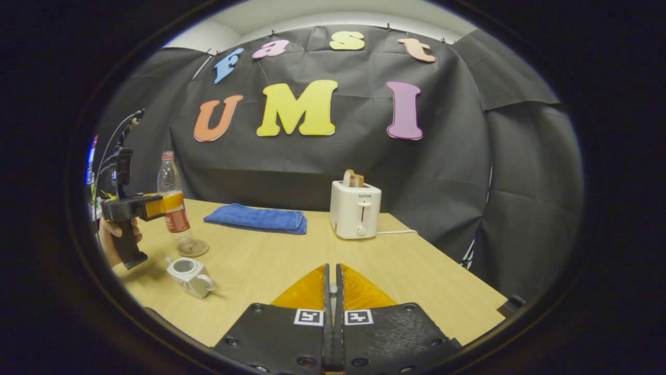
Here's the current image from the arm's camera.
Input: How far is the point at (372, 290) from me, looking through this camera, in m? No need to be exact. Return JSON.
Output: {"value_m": 0.10}
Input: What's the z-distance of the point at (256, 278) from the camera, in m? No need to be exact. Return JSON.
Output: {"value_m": 0.25}
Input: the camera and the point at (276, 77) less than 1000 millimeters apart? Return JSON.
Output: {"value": true}
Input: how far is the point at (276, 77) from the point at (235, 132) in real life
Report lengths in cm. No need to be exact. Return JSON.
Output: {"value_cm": 36}
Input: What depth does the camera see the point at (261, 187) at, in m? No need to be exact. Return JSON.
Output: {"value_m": 0.68}
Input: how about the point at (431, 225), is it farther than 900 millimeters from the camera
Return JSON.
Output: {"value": false}
